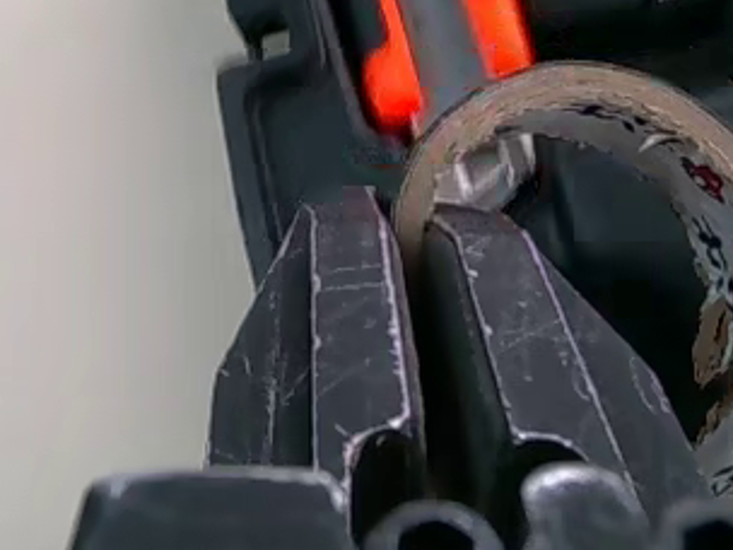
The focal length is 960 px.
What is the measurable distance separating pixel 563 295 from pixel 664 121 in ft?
0.099

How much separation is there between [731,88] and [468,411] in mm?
98

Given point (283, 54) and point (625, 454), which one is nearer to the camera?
point (625, 454)

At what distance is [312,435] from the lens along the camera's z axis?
0.063 m

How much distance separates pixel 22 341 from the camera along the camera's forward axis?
0.174 metres

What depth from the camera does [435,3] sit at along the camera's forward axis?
148 mm

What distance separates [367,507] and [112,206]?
0.131 m

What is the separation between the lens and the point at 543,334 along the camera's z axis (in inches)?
2.83

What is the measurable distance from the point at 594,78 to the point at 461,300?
0.033 meters

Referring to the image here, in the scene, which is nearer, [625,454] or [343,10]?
[625,454]

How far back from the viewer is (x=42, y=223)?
7.14 inches

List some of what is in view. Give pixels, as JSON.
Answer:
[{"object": "small dark tape roll", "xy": [625, 256]}]

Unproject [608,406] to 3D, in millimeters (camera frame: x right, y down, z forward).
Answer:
(17, 9, 67)

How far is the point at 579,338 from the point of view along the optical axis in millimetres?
73

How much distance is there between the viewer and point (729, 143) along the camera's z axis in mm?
95

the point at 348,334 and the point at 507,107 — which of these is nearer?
the point at 348,334

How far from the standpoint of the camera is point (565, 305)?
7.6cm

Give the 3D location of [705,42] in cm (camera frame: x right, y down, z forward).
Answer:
(5.4, -3.8, 15.2)
